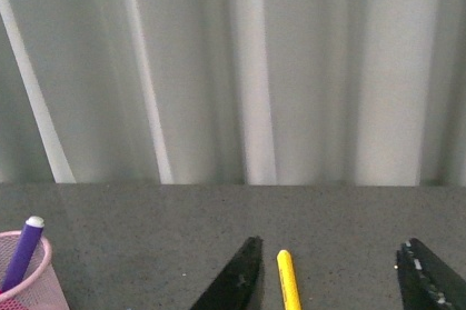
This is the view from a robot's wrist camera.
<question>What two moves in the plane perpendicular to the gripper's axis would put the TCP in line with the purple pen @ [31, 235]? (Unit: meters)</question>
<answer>0.229 m to the left, 0.181 m down</answer>
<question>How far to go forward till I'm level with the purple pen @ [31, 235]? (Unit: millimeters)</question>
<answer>215 mm</answer>
